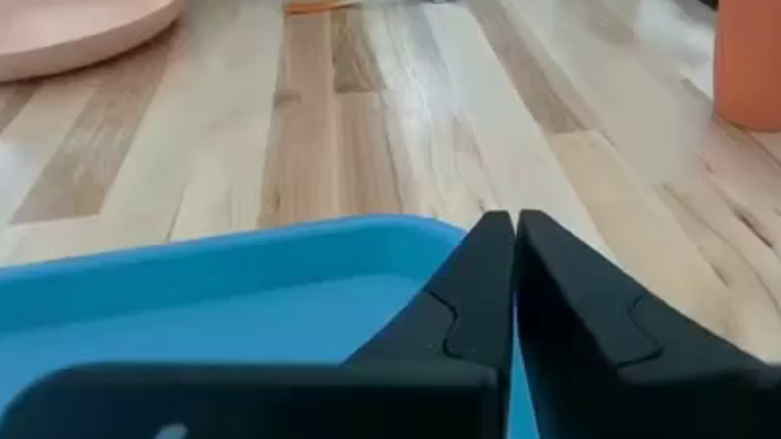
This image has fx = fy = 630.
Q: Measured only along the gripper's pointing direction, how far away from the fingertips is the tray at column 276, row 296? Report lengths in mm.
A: The tray at column 276, row 296 is 151 mm ahead.
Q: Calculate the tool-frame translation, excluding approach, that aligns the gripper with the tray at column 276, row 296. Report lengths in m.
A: You'd move 0.092 m to the left and 0.117 m down.
